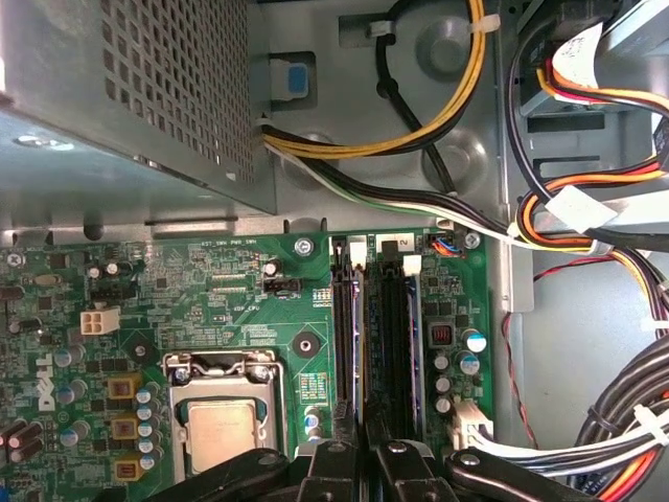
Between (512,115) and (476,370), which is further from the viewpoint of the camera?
(476,370)

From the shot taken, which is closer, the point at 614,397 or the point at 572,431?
the point at 614,397

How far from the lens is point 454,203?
0.568 feet

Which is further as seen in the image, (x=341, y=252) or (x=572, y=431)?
(x=572, y=431)

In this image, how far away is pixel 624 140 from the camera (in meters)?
0.18

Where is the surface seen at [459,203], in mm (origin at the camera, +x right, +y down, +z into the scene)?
(53, -22, 173)

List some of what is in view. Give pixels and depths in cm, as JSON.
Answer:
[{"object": "processor socket", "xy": [222, 424], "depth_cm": 17.9}, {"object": "perforated power supply box", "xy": [127, 94], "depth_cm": 6.5}]

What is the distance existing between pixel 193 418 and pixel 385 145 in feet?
0.46

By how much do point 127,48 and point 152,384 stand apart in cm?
15.6

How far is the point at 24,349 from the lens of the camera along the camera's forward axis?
188 millimetres

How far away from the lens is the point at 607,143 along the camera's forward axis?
180 millimetres

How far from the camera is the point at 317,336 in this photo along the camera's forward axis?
0.596ft

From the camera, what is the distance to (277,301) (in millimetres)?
183

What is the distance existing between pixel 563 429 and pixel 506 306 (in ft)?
0.22

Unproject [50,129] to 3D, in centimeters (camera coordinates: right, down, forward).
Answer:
(-3.4, -1.5, 4.9)

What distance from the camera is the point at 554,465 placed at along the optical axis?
5.23 inches

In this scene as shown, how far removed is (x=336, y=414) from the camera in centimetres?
13.9

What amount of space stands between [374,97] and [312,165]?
0.05 metres
